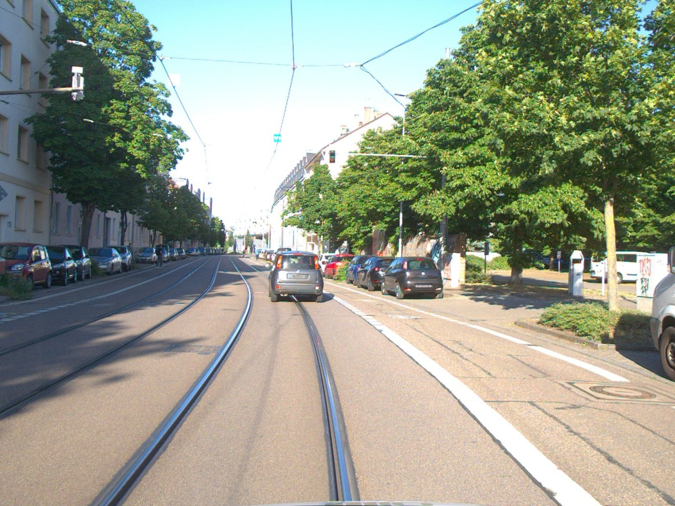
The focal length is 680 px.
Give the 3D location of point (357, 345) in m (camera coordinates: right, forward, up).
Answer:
(0.33, 11.33, -1.46)

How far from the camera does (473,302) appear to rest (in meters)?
22.0

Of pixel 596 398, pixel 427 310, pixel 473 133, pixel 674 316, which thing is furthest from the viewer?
pixel 473 133

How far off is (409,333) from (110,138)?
23.7 metres

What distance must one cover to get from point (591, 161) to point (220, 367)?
7.21 meters

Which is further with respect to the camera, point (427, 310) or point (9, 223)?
point (9, 223)

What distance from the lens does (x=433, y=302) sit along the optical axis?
22.8 meters

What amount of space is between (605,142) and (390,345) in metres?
5.90

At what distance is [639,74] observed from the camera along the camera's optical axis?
11632 millimetres

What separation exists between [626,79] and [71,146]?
27.0 m

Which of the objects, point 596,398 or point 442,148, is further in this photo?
point 442,148

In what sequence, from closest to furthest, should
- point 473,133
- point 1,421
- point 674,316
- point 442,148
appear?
1. point 1,421
2. point 674,316
3. point 473,133
4. point 442,148

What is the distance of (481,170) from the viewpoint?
25228 mm

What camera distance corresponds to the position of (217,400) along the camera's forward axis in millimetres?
7049

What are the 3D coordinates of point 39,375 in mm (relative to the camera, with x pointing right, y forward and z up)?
(-3488, 8025, -1372)

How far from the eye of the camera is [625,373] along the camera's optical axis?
9108mm

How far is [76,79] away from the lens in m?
17.2

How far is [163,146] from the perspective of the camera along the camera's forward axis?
110 ft

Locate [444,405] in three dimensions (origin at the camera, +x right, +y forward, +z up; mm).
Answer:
(1085, 6906, -1477)

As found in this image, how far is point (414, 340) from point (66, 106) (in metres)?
25.5

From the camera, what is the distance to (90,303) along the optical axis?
60.1 feet

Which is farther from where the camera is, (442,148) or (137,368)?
(442,148)

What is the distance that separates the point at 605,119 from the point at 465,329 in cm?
479
